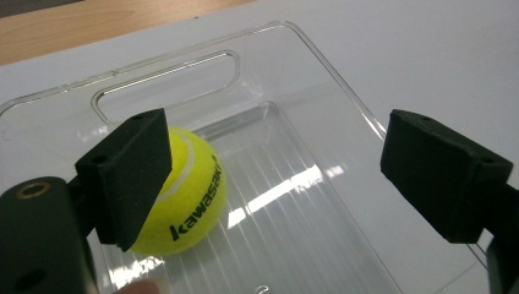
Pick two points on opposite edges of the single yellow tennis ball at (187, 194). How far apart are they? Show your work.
Actual size ≈ 5.7 cm
Edges: (168, 254), (205, 141)
Size in the image = √((205 − 168)² + (254 − 141)²) = 119 px
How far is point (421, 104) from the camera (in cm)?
23.3
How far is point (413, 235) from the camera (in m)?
0.178
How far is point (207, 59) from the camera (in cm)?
24.1
